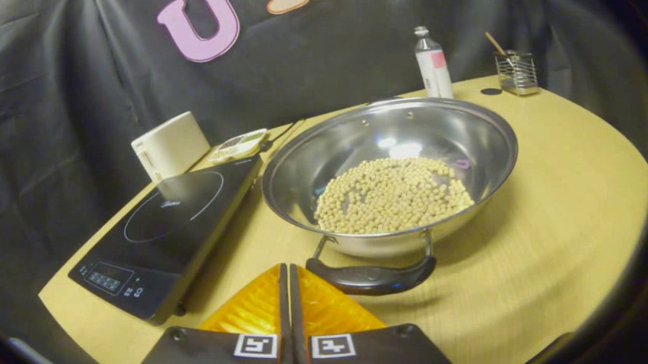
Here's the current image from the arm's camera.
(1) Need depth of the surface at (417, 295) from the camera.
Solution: About 16.9 cm.
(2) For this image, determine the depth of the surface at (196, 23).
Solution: Estimated at 51.9 cm.
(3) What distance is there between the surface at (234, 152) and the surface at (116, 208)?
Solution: It's about 54.0 cm.
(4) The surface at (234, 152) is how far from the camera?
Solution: I'd say 60.4 cm.
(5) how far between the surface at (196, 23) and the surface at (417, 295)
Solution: I'd say 85.8 cm.
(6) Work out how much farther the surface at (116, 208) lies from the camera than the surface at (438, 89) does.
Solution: Depth difference is 19.7 cm.
